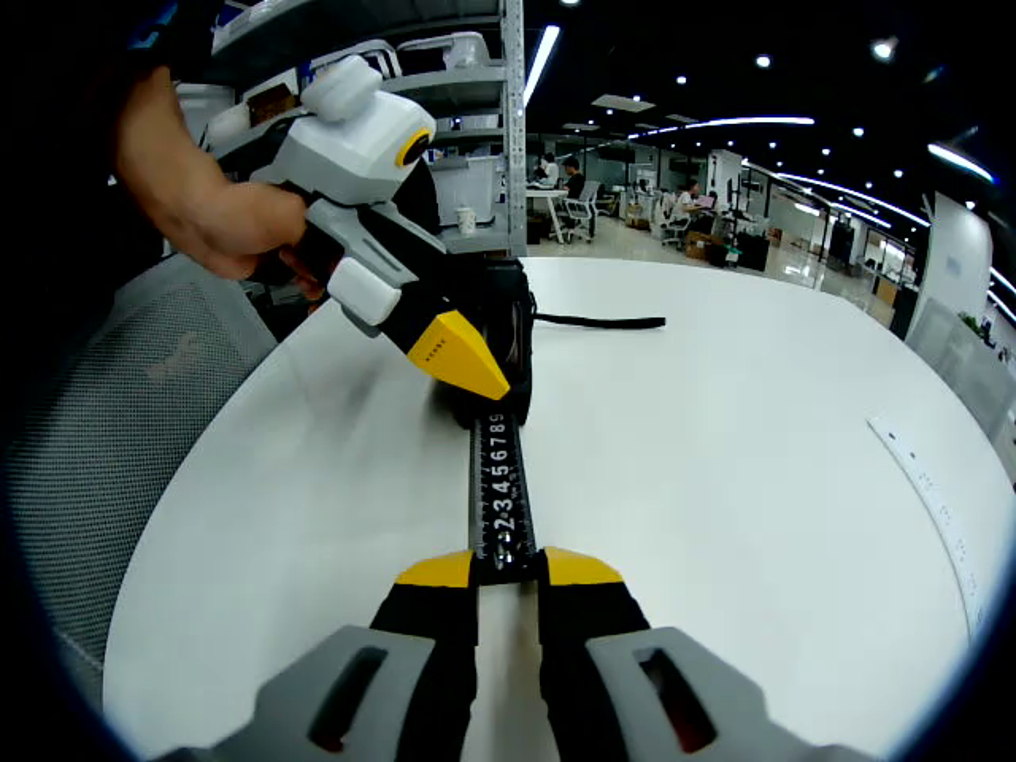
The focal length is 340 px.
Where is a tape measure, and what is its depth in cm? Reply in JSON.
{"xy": [502, 538], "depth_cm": 12.2}
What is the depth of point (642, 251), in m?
3.845
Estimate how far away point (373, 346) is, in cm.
28.7
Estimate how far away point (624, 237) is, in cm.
451.2
